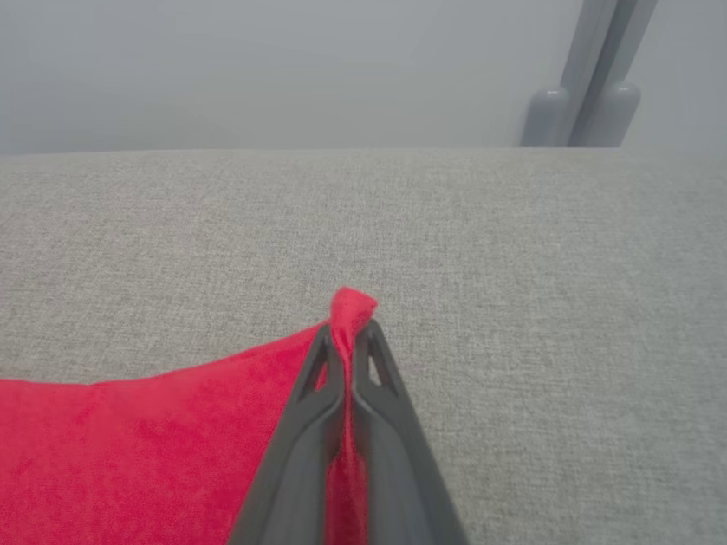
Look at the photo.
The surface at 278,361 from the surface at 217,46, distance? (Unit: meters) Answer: 0.461 meters
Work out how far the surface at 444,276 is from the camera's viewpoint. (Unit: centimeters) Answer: 17.8 centimeters
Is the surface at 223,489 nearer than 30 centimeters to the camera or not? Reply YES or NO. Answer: YES
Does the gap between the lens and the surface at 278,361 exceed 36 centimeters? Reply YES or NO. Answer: NO
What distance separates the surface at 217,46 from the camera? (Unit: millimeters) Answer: 484 millimeters
